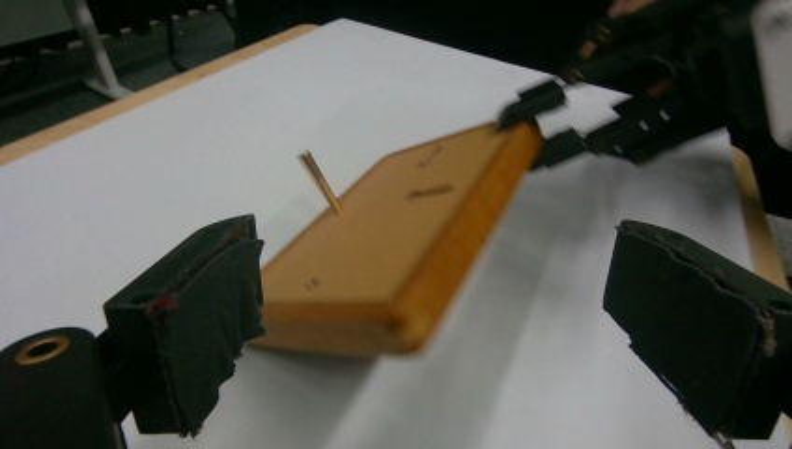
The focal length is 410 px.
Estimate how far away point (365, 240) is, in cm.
19.1
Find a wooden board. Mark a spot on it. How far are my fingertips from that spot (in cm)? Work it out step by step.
Where the fingertips would meet: pixel (430, 251), depth ≈ 11.4 cm
Wooden board: pixel (361, 281), depth ≈ 15.8 cm
Ahead = object depth - fingertip depth = 15.8 - 11.4 = 4.4 cm
Right of the fingertips ≈ -2.3 cm
Down from the fingertips ≈ 1.5 cm
Distance = √(ahead² + right² + down²) = √(4.4² + (-2.3)² + 1.5²) = 5.2 cm
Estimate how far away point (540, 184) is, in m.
0.330
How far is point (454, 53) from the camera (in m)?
0.522
